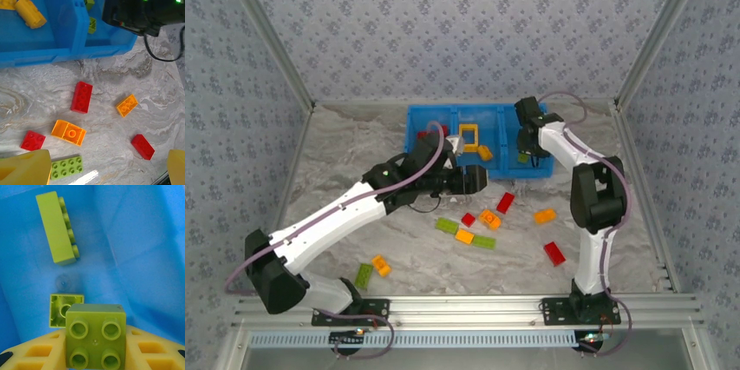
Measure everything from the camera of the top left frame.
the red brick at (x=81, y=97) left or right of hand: left
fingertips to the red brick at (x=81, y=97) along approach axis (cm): 23.7
